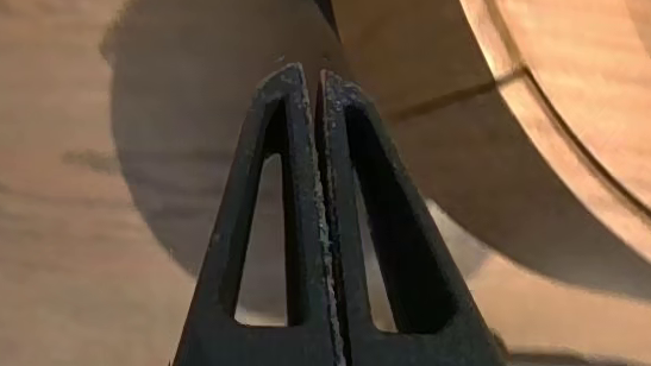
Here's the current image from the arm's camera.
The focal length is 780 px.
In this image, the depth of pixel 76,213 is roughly 76.4 cm.
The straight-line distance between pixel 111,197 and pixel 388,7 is 49.1 cm.
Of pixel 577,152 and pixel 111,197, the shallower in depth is pixel 577,152.
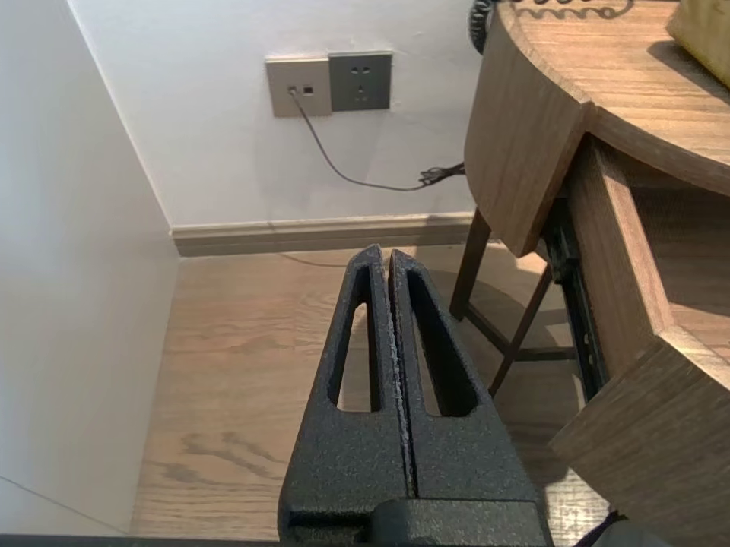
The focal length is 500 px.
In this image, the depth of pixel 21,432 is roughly 44.3 cm.
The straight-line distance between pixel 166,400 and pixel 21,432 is 29.5 cm.
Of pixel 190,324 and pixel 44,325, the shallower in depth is pixel 44,325.
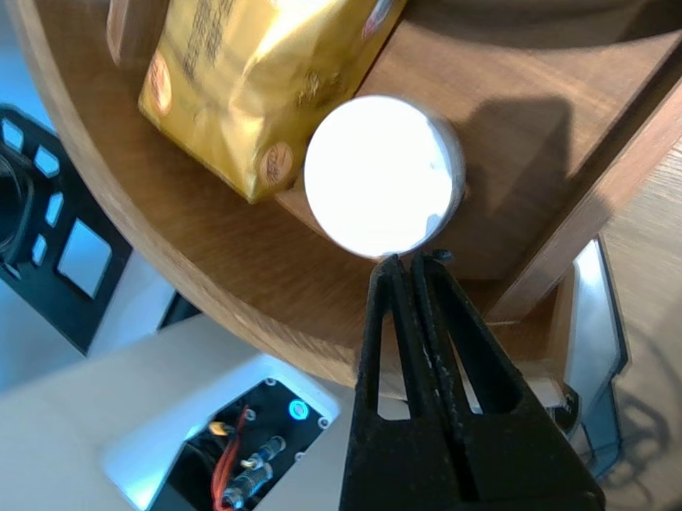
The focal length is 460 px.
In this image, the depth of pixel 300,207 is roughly 30.2 cm.
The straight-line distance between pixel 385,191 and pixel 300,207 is 9.1 cm.
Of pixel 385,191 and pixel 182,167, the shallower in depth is pixel 385,191.
